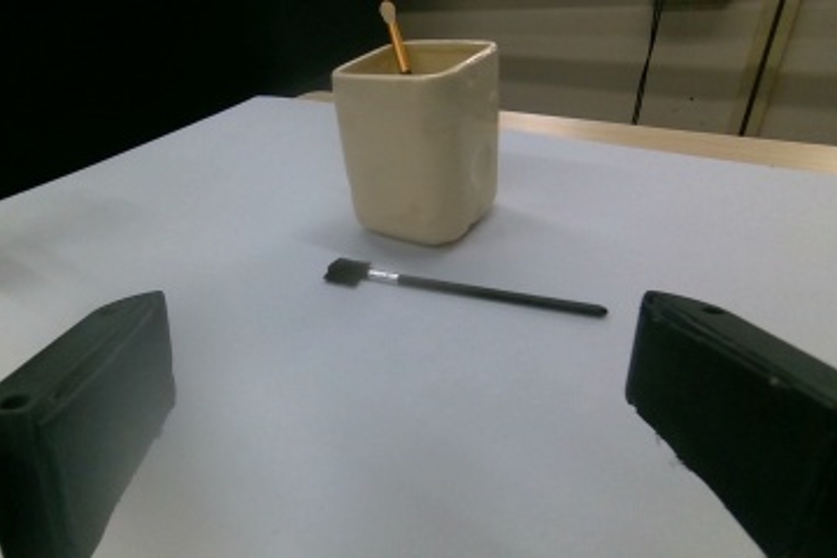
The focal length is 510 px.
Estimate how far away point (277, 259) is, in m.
0.350
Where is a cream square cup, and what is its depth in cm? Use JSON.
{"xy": [419, 117], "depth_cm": 27.6}
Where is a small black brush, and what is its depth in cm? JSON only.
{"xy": [347, 273], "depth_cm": 32.1}
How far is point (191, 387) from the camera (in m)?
0.260
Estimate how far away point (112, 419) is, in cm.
6.9
